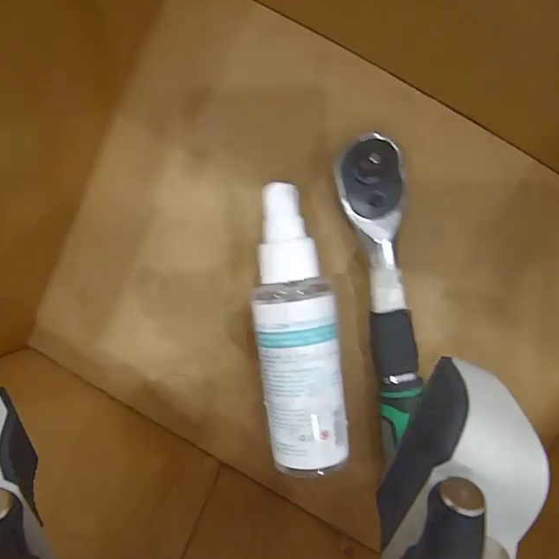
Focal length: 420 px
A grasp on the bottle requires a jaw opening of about 1.5 inches.
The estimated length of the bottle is 5.7 inches.
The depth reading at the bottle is 7.6 inches.
